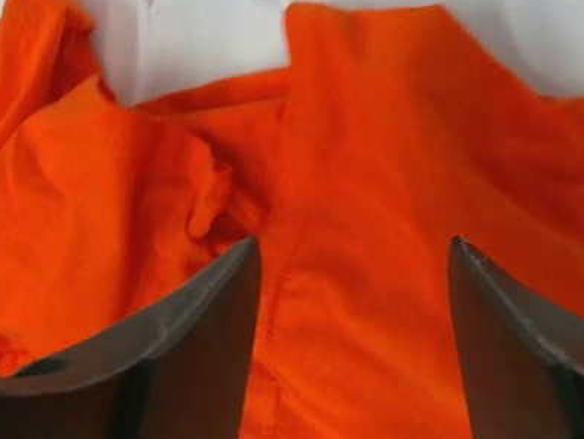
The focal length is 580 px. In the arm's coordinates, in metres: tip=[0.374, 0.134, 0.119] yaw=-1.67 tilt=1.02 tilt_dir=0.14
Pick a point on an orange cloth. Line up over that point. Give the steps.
Orange cloth: at (63, 206)
Going straight down, the gripper lands at: (426, 249)
Gap right in the picture ≈ -0.160 m
Gap up in the picture ≈ 0.019 m
Picture right, in the arm's axes = (cos(yaw), sin(yaw)) = (cos(-1.67), sin(-1.67)) = (-0.099, -0.995)
Picture up, in the arm's axes = (-sin(yaw), cos(yaw)) = (0.995, -0.099)
Move = gap right * picture right + gap up * picture up = -0.160 * (-0.099, -0.995) + 0.019 * (0.995, -0.099) = (0.035, 0.157) m
New position = tip + move = (0.374, 0.134) + (0.035, 0.157) = (0.409, 0.291) m
Length of the move = sqrt(0.035^2 + 0.157^2) = 0.161 m
Already lined up (within 0.02 m)? 0.161 >= 0.02, so no
